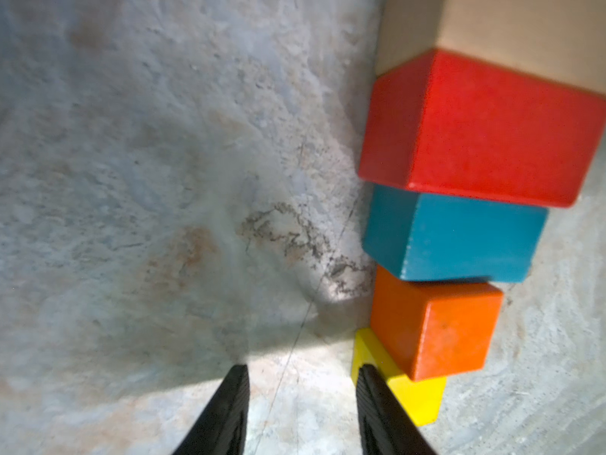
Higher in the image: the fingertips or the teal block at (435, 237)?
The teal block at (435, 237) is higher in the image.

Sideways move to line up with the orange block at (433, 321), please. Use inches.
Close to 1.6 inches right.

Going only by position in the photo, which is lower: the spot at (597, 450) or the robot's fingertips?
The spot at (597, 450) is lower in the photo.

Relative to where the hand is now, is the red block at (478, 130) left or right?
Right!

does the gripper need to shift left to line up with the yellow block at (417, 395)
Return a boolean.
False

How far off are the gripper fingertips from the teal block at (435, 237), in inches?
Roughly 2.6 inches.

